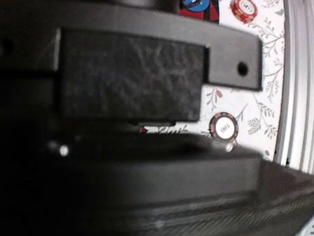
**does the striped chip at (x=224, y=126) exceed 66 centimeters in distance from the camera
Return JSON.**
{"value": false}

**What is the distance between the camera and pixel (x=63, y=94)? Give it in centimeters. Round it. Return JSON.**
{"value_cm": 4}

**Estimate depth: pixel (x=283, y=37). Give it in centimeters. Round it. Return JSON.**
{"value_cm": 34}

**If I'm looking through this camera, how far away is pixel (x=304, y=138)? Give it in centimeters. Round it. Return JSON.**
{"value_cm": 32}

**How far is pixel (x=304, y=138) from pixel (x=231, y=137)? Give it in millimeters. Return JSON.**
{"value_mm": 135}

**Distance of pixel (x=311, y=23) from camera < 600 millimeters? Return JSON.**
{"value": true}

